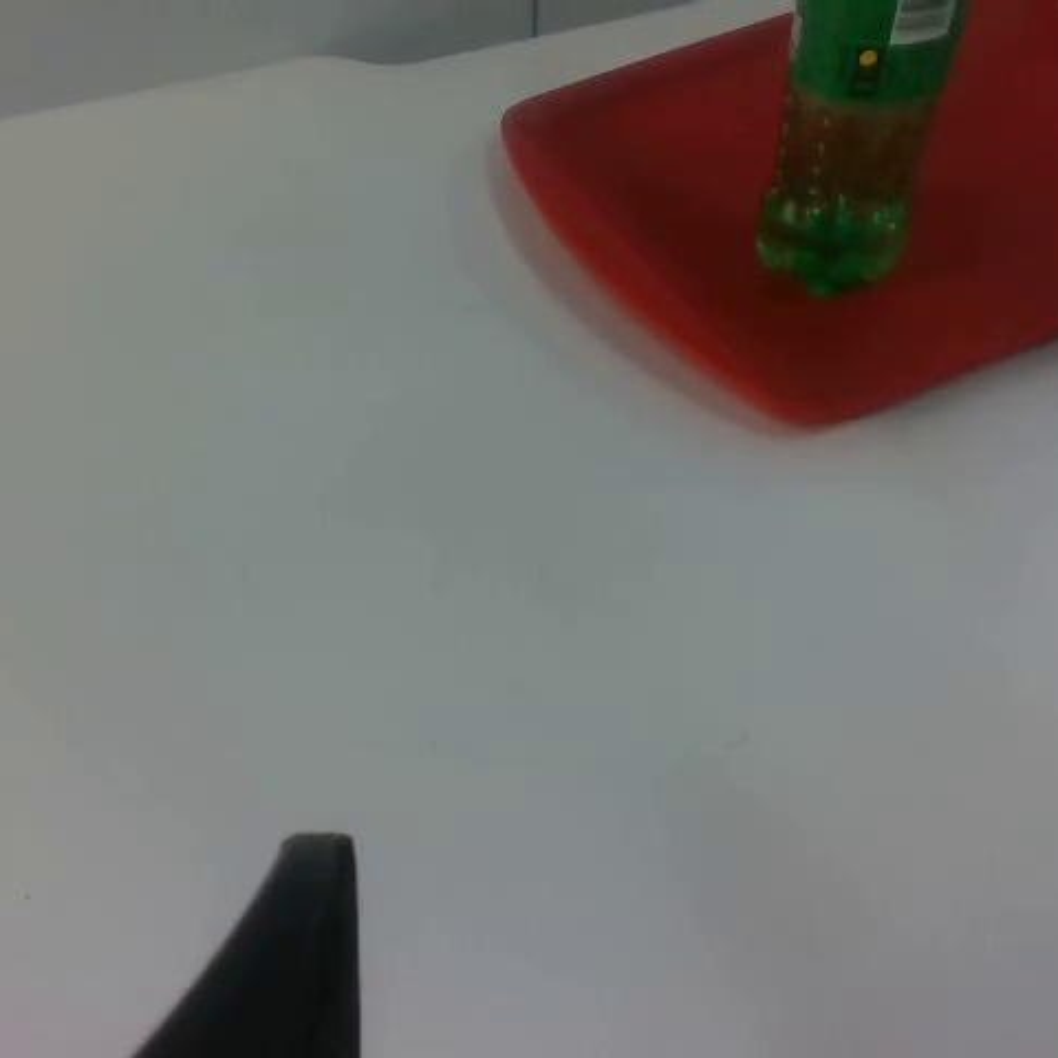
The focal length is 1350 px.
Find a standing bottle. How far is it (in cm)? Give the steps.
Position in the image: (840, 153)
Opposite edges: (780, 129), (919, 153)
Size in the image = sqrt((919 - 780)^2 + (153 - 129)^2) = 141 px
Physical size ≈ 5.4 cm
Distance from the camera = focal length * physical size / size in the image = 1350 * 5.4 / 141 = 51.7 cm
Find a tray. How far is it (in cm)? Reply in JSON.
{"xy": [671, 243], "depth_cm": 61.1}
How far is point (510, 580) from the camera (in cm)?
49.8
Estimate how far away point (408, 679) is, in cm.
47.1
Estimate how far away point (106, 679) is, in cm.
47.8
